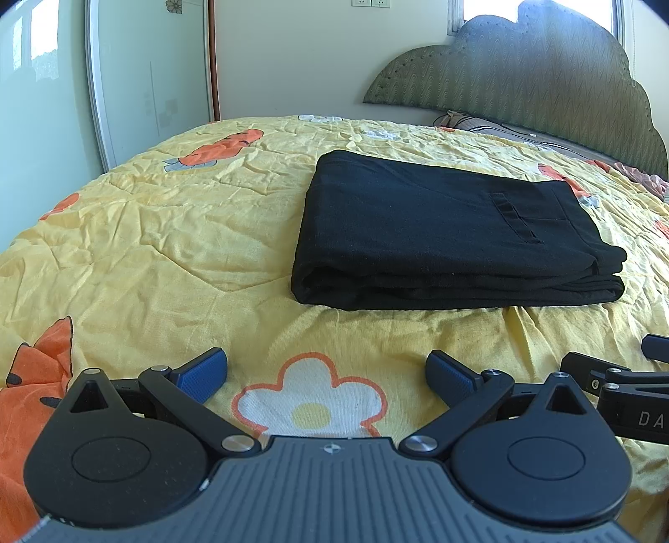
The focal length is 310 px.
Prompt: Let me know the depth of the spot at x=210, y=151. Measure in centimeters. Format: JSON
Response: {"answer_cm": 42.3}

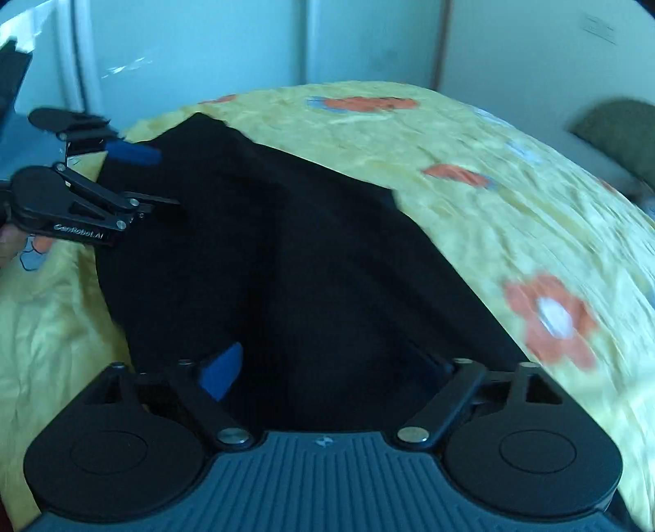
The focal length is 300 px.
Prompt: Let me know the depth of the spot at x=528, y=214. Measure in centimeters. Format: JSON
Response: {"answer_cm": 24.9}

